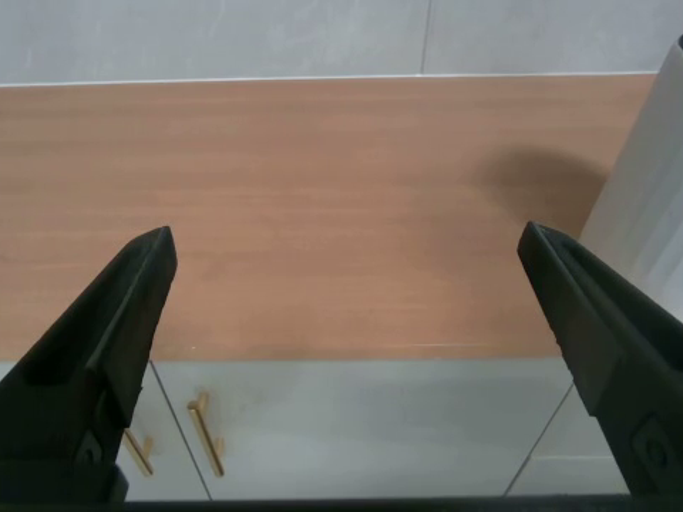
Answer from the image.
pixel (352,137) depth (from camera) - 25.4 in
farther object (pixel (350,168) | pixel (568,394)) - pixel (350,168)
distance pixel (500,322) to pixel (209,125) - 19.2 in
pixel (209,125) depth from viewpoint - 26.3 in
